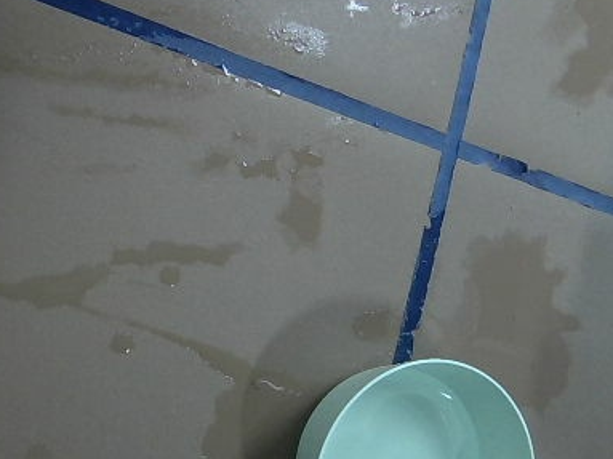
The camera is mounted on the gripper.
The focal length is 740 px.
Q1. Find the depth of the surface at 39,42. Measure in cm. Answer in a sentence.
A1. The distance from the camera to the surface at 39,42 is 32 cm.

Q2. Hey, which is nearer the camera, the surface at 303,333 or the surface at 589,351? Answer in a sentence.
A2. Between the surface at 303,333 and the surface at 589,351, the one more in the foreground is the surface at 303,333.

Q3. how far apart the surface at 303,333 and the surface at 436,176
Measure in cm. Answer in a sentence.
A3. A straight line from the surface at 303,333 to the surface at 436,176 would be 11 cm long.

